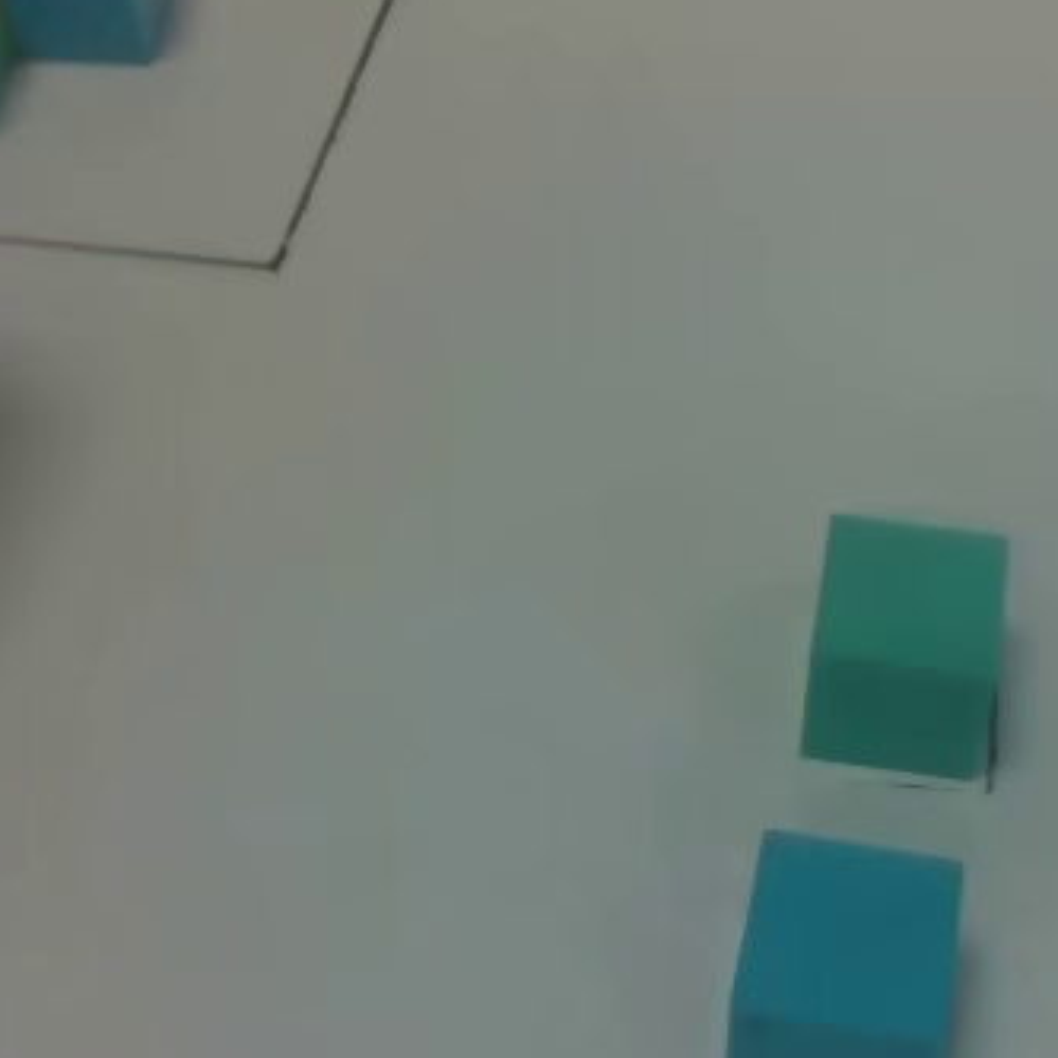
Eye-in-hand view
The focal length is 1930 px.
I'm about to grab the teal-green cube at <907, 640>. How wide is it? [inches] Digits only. 1.6
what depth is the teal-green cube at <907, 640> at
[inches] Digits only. 16.3
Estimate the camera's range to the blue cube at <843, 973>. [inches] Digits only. 14.3
